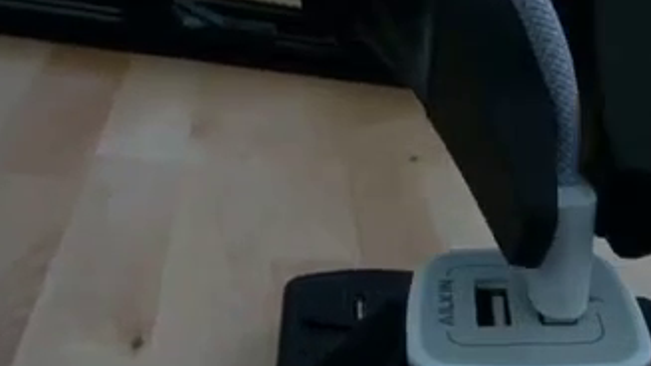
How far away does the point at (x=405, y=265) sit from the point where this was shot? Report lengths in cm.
roughly 31.1 cm
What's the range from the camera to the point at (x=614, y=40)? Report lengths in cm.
roughly 8.0 cm
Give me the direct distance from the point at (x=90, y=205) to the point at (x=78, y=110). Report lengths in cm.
roughly 8.5 cm
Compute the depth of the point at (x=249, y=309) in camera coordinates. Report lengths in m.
roughly 0.277 m
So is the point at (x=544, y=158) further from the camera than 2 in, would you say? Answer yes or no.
yes
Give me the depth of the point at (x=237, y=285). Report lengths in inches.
roughly 11.3 in
